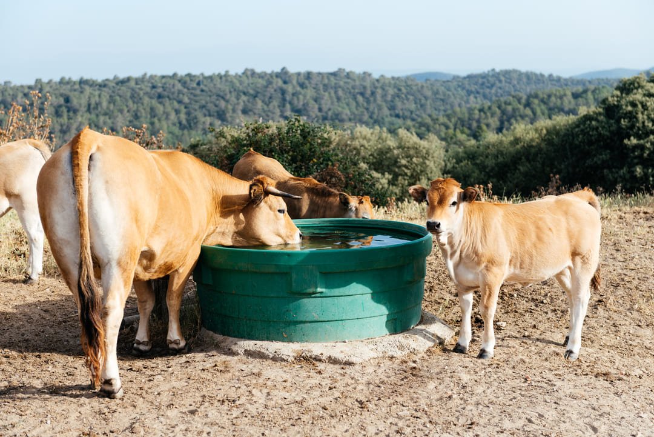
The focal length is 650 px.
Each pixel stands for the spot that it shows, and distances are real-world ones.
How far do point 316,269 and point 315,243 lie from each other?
1.65m

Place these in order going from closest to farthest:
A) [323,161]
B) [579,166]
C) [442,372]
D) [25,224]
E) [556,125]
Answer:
[442,372] < [25,224] < [323,161] < [579,166] < [556,125]

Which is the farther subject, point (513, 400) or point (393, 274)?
point (393, 274)

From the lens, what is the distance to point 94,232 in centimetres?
479

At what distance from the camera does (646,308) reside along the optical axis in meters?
7.48

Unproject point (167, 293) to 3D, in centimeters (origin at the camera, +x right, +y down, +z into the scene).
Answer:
(-155, 72, 633)

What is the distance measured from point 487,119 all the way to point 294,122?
1795 inches

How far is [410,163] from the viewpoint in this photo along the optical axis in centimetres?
3406

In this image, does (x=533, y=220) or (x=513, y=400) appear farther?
(x=533, y=220)

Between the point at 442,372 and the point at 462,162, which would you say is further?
the point at 462,162

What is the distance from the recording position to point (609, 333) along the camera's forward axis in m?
6.84

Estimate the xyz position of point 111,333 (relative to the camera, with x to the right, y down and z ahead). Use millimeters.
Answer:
(-1645, 874, 4973)

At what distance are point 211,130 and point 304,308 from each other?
12.6 metres

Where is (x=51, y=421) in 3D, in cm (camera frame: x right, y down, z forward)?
(-194, 143, 458)

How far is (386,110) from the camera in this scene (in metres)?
72.8

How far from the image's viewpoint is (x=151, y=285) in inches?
255

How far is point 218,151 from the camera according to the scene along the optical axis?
17.5m

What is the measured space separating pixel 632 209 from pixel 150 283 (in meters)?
9.51

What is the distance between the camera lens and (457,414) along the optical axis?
15.5ft

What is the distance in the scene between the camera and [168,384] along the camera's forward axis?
525 cm

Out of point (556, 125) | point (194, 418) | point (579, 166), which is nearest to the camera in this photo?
point (194, 418)

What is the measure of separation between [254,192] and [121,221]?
204 cm

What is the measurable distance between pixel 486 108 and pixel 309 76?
25.9 meters
